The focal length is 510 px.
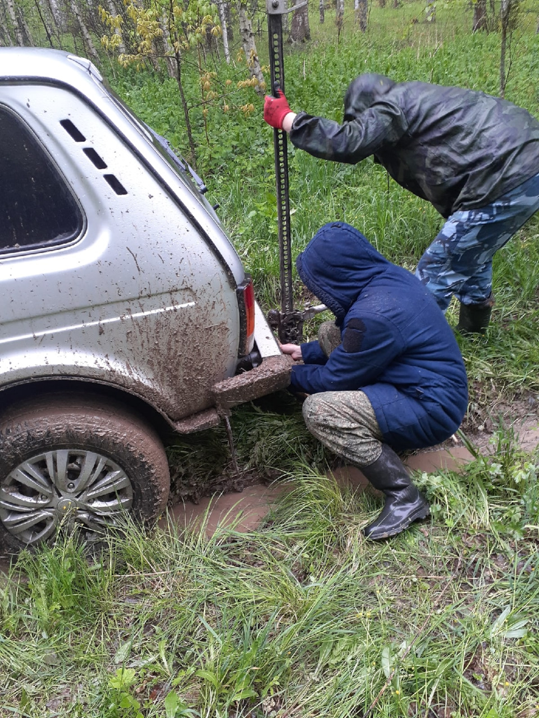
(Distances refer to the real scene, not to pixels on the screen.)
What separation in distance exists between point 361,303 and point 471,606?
129 centimetres

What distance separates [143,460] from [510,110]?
266cm

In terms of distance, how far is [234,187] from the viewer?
491cm

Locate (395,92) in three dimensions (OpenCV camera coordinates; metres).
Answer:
(0.69, -1.45, 2.78)

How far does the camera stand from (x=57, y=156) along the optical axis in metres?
1.75

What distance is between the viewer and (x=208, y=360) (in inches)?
85.0

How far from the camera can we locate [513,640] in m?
1.85

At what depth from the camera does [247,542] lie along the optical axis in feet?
7.73

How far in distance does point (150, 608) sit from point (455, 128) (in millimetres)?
2770

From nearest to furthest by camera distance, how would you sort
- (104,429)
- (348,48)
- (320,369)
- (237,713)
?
(237,713)
(104,429)
(320,369)
(348,48)

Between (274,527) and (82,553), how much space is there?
2.81 feet

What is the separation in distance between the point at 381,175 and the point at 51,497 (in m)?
4.21

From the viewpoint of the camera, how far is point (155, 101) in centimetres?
770

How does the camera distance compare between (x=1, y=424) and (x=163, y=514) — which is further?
(x=163, y=514)

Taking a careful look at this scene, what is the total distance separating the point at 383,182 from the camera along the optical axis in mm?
4855

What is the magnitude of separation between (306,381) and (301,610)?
40.6 inches

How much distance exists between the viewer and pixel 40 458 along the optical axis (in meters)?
2.04

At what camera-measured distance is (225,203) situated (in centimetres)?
480

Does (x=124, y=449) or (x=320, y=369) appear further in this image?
(x=320, y=369)

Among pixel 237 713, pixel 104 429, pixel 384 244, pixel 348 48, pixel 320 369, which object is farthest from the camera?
pixel 348 48

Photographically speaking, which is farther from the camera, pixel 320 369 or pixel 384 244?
pixel 384 244

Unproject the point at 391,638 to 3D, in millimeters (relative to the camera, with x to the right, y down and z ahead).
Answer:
(450, 1035, 1891)

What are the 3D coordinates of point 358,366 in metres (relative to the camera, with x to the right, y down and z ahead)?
(0.40, 0.03, 2.27)
